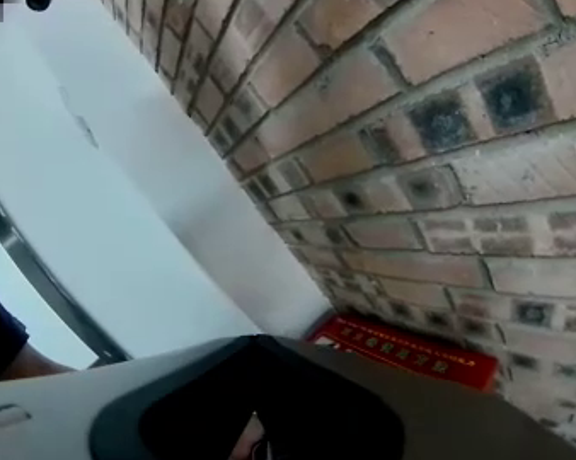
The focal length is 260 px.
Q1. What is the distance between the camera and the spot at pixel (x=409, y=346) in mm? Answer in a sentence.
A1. The camera's distance to the spot at pixel (x=409, y=346) comes out to 441 mm.

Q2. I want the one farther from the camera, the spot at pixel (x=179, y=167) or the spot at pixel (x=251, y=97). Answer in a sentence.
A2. Comparing how far the spot at pixel (x=179, y=167) and the spot at pixel (x=251, y=97) are from the camera, the farther is the spot at pixel (x=179, y=167).

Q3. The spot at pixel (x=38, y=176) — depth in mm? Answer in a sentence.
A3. The spot at pixel (x=38, y=176) is at a depth of 456 mm.

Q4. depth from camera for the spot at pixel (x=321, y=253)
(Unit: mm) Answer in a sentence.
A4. The depth of the spot at pixel (x=321, y=253) is 510 mm.

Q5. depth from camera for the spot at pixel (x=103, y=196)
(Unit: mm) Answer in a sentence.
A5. Measured from the camera, the spot at pixel (x=103, y=196) is 511 mm away.

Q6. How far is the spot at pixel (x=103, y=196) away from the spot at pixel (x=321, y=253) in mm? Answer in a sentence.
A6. The spot at pixel (x=321, y=253) lies at a distance from the spot at pixel (x=103, y=196) of about 513 mm.

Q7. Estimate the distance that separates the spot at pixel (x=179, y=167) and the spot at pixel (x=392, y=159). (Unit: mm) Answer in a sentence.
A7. The real-world distance between the spot at pixel (x=179, y=167) and the spot at pixel (x=392, y=159) is approximately 444 mm.

